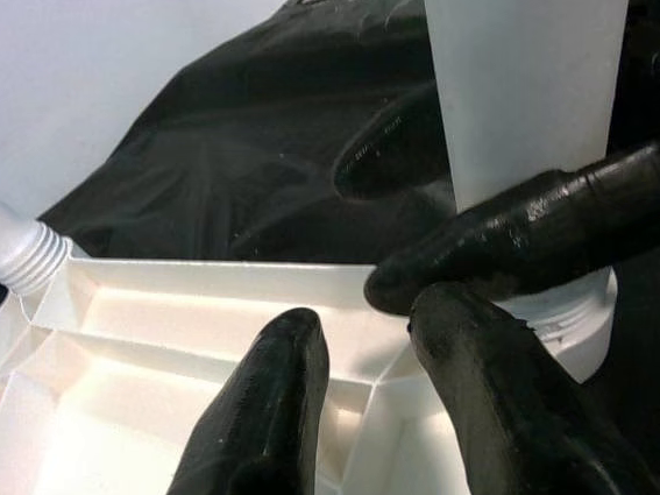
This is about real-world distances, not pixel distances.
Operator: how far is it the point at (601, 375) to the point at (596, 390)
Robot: 0.6cm.
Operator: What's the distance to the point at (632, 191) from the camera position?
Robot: 9.8cm.
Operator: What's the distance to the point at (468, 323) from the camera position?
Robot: 8.0cm.
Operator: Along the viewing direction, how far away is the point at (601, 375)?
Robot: 16.9cm.
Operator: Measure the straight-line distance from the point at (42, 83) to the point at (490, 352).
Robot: 56.9cm.
